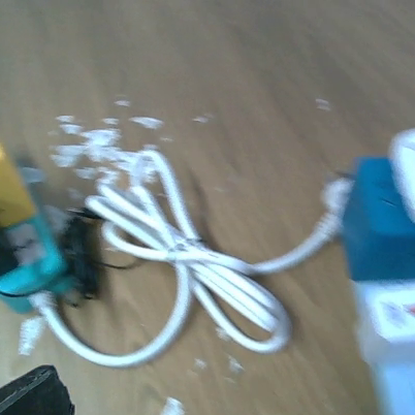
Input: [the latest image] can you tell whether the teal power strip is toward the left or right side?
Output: Left.
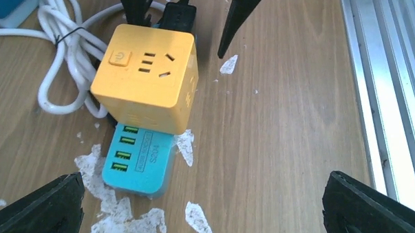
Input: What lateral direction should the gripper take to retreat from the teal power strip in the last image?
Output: Right.
